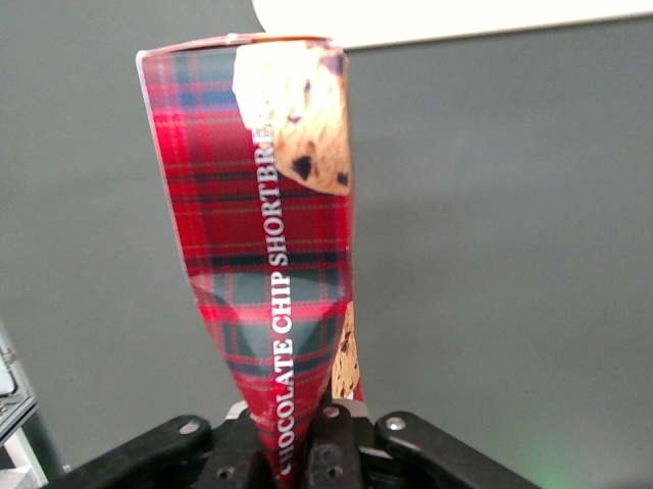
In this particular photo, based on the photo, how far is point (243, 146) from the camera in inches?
3.33

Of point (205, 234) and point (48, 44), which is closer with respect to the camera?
point (205, 234)

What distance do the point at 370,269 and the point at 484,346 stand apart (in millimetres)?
159

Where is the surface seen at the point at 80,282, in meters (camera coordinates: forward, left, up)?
(0.376, 0.238, -0.031)

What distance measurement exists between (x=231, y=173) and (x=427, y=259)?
0.33 metres

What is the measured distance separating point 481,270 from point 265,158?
0.35 m

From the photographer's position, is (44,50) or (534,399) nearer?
(44,50)

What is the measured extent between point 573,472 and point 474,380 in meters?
0.21

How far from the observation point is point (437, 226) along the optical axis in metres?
0.38

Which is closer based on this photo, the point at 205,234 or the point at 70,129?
the point at 205,234

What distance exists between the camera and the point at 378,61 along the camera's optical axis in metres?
0.32

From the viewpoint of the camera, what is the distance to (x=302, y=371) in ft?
0.31

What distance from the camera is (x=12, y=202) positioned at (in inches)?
13.57

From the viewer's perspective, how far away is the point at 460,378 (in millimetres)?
441

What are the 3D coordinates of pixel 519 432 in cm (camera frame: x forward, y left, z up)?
(47.2, -22.9, -22.0)

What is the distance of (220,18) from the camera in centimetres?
29.7

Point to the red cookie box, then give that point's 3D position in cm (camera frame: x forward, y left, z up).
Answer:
(267, 245), at (9.1, 1.4, 0.1)

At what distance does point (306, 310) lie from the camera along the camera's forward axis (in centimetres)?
9.2
